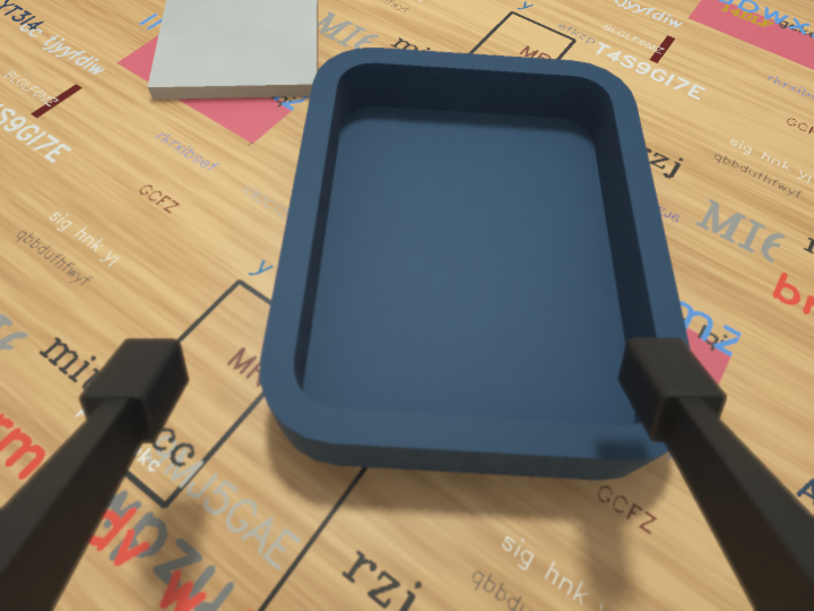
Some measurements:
Prompt: how far forward along the gripper's pointing direction is the tray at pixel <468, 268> relative to the finger tips
Report lengths in centimetres. Round it. Format: JSON
Response: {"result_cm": 6}

Prompt: So if I just push forward from here, do I pass within 0.9 cm of the tray? Format: JSON
Response: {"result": false}

Prompt: How far forward must the end effector still travel before its fingertips come level with the tile? Report lengths in centimetres. Round it. Format: JSON
Response: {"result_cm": 13}

Prompt: Before approaching the tile, how far must I move horizontally and vertically to be lined up? Report lengths in centimetres. Round it. Format: JSON Positive means left and up.
Response: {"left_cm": 6, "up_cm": 4}

Prompt: Which is closer, the spot at pixel <728, 152> or the spot at pixel <374, 332>, to the gripper fingertips? Format: JSON
Response: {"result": "spot at pixel <374, 332>"}

Prompt: Distance the end effector must still advance to come level with the spot at pixel <780, 172>? Report lengths in centimetres. Round it. Format: JSON
Response: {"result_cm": 10}

Prompt: Say whether the arm needs to shift left or right to align with the spot at pixel <780, 172>. Format: JSON
Response: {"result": "right"}

